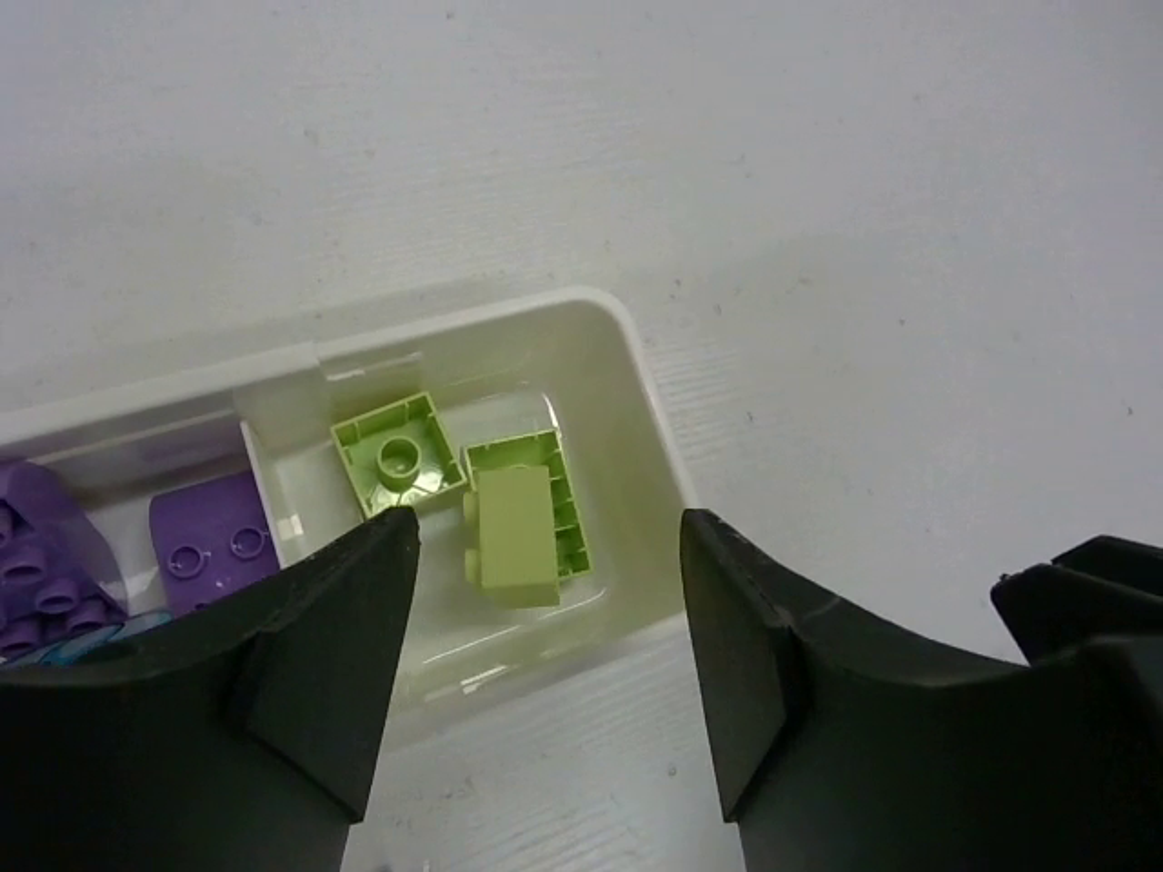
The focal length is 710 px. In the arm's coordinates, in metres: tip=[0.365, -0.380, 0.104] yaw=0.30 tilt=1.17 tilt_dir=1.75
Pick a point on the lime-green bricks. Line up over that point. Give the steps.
Lime-green bricks: at (518, 527)
Where the gripper would land: (523, 547)
Gap right in the picture: about -0.001 m
Gap up in the picture: about 0.006 m
Picture right, in the arm's axes = (cos(yaw), sin(yaw)) = (cos(0.30), sin(0.30)) = (0.955, 0.296)
Picture up, in the arm's axes = (-sin(yaw), cos(yaw)) = (-0.296, 0.955)
Move = gap right * picture right + gap up * picture up = -0.001 * (0.955, 0.296) + 0.006 * (-0.296, 0.955) = (-0.003, 0.005) m
Goal = tip + move = (0.365, -0.380) + (-0.003, 0.005) = (0.362, -0.375) m
Length of the move = sqrt((-0.003)^2 + 0.005^2) = 0.006 m
Lined up before the move (within 0.02 m)? 0.006 < 0.02, so yes
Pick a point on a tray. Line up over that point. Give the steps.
Tray: at (622, 355)
Where the gripper would land: (523, 547)
Gap right in the picture: about 0.026 m
Gap up in the picture: about 0.054 m
Picture right, in the arm's axes = (cos(yaw), sin(yaw)) = (cos(0.30), sin(0.30)) = (0.955, 0.296)
Picture up, in the arm's axes = (-sin(yaw), cos(yaw)) = (-0.296, 0.955)
Move = gap right * picture right + gap up * picture up = 0.026 * (0.955, 0.296) + 0.054 * (-0.296, 0.955) = (0.009, 0.059) m
Goal = tip + move = (0.365, -0.380) + (0.009, 0.059) = (0.374, -0.321) m
Length of the move = sqrt(0.009^2 + 0.059^2) = 0.060 m
Lined up before the move (within 0.02 m)? 0.060 >= 0.02, so no
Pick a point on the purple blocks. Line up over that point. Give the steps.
Purple blocks: at (209, 536)
Where the gripper would land: (523, 547)
Gap right in the picture: about -0.083 m
Gap up in the picture: about 0.004 m
Picture right, in the arm's axes = (cos(yaw), sin(yaw)) = (cos(0.30), sin(0.30)) = (0.955, 0.296)
Picture up, in the arm's axes = (-sin(yaw), cos(yaw)) = (-0.296, 0.955)
Move = gap right * picture right + gap up * picture up = -0.083 * (0.955, 0.296) + 0.004 * (-0.296, 0.955) = (-0.080, -0.021) m
Goal = tip + move = (0.365, -0.380) + (-0.080, -0.021) = (0.285, -0.401) m
Length of the move = sqrt((-0.080)^2 + (-0.021)^2) = 0.083 m
Lined up before the move (within 0.02 m)? 0.083 >= 0.02, so no
